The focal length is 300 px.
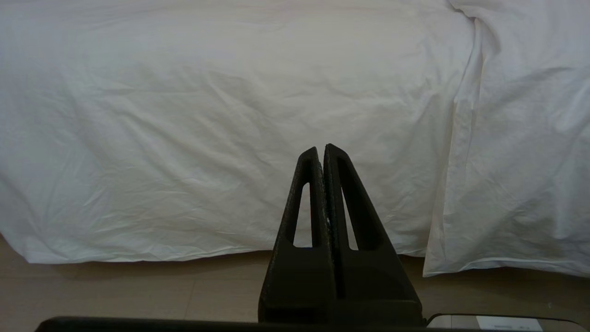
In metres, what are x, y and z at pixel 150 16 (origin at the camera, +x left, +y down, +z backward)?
(0.279, -0.296, -0.580)

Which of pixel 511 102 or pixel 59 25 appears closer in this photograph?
pixel 511 102

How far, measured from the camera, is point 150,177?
55.7 centimetres

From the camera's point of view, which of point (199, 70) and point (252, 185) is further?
point (252, 185)

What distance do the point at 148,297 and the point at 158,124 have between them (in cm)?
50.2

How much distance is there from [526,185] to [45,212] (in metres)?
0.850

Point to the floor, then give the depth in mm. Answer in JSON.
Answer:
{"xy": [138, 291], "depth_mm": 790}

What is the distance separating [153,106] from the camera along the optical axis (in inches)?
20.54

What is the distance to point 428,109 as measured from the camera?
51.3cm

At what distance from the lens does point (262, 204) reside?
0.592 m

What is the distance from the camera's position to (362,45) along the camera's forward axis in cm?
53.0

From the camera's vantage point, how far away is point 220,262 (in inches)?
33.18

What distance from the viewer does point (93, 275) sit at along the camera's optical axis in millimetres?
822

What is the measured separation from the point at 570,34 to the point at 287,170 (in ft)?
1.650

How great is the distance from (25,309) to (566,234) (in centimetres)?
118.5

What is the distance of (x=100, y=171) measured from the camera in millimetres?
555

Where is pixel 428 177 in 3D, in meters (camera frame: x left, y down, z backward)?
(-0.246, 0.014, -0.557)
